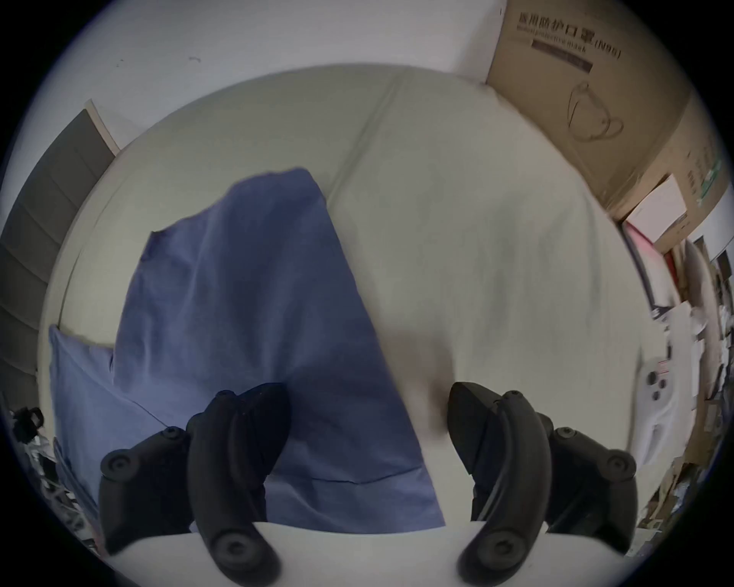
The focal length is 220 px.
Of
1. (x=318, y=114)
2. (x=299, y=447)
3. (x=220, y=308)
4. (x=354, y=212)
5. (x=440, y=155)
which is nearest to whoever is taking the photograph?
(x=299, y=447)

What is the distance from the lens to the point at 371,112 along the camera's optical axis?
0.643 ft

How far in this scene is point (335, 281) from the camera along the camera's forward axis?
0.114m

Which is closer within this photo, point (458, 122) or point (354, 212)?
point (354, 212)

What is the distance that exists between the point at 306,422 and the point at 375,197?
14.0cm

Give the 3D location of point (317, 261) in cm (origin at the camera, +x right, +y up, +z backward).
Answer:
(-2.7, 1.8, -11.8)

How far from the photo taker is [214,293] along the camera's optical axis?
0.353 ft

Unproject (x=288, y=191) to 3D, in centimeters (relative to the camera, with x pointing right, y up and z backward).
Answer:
(-5.4, 7.1, -13.3)

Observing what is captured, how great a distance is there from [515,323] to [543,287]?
0.042 meters

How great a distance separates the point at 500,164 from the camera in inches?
6.68

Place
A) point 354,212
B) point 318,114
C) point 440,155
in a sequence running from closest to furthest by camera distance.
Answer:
point 354,212, point 440,155, point 318,114

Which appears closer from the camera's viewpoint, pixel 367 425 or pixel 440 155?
pixel 367 425

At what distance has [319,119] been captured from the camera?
0.615 feet

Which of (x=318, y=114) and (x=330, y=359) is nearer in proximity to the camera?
(x=330, y=359)

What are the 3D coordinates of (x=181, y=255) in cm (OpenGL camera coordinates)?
(-13.4, 2.8, -11.8)

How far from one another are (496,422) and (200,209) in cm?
22.8

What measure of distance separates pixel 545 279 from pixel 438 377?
0.108 metres

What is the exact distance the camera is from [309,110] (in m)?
0.199

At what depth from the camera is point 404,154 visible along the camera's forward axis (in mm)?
161

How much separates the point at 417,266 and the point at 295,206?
0.284 feet

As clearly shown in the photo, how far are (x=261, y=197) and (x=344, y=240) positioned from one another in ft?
0.229

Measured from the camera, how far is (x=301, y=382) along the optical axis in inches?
3.68

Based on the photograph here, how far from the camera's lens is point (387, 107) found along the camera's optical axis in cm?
20.5
